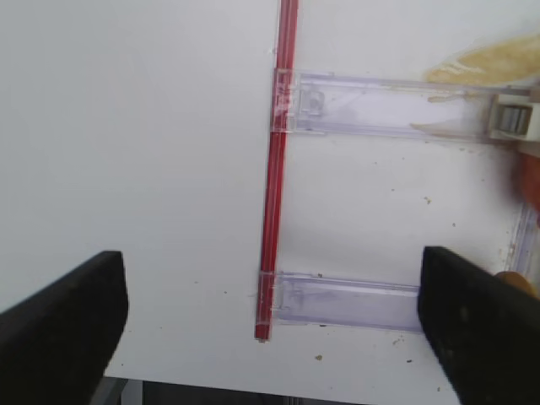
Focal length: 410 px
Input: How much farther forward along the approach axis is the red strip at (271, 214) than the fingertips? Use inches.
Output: Estimated 6.0 inches.
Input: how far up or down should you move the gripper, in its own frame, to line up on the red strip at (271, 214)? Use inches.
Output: Shift 2.1 inches down.
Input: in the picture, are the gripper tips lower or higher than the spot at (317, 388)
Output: In the picture, the gripper tips appear higher than the spot at (317, 388).
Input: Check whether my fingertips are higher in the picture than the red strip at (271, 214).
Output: No.
